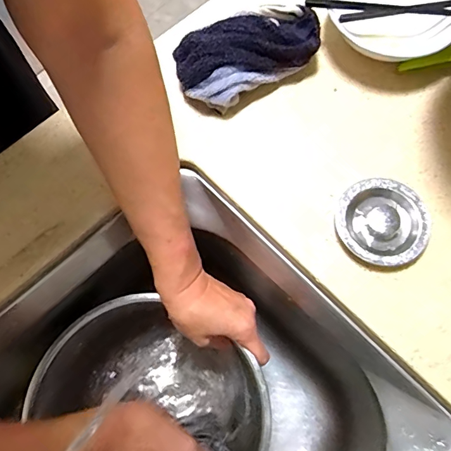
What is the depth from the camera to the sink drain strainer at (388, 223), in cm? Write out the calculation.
Opposite edges: (333, 224), (430, 224)
Real span across the line of sight ≈ 9.1 cm
Span in pixels = 430 - 333 = 97 px
Focal length ≈ 430 px
Depth = focal length · real span / span in pixels = 430 · 9.1 / 97 = 40.3 cm
